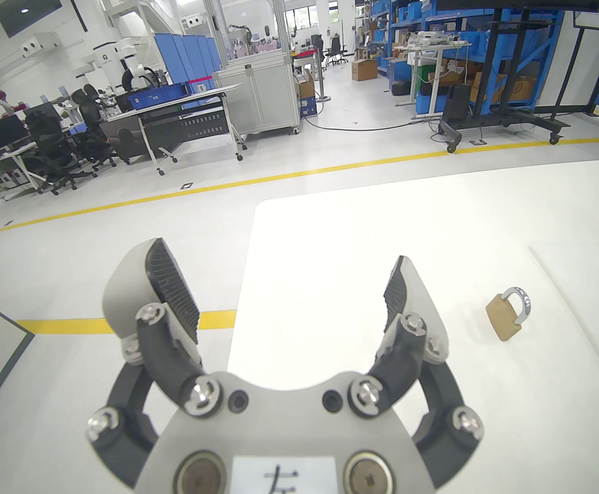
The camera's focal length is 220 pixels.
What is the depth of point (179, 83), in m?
2.17
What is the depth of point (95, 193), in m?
2.67
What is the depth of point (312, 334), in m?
0.29
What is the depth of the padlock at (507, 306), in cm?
23.1
